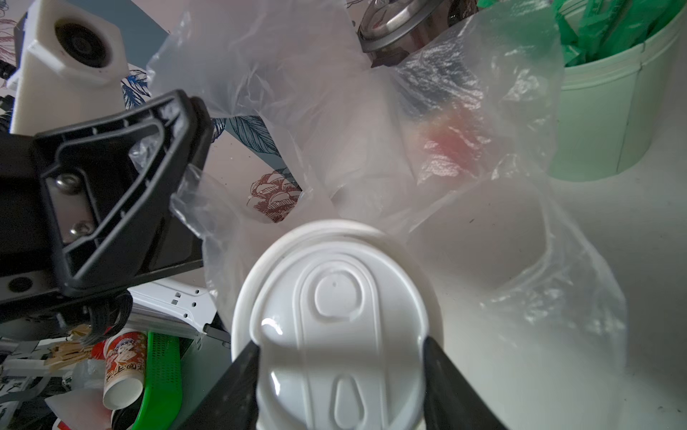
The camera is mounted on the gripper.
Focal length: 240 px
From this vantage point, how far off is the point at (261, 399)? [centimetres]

8.5cm

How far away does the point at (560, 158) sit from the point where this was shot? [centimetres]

27.9cm

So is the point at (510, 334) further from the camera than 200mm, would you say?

yes

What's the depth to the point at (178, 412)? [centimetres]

56.7cm

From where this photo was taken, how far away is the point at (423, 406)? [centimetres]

8.6cm

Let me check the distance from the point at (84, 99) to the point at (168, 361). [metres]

0.702m

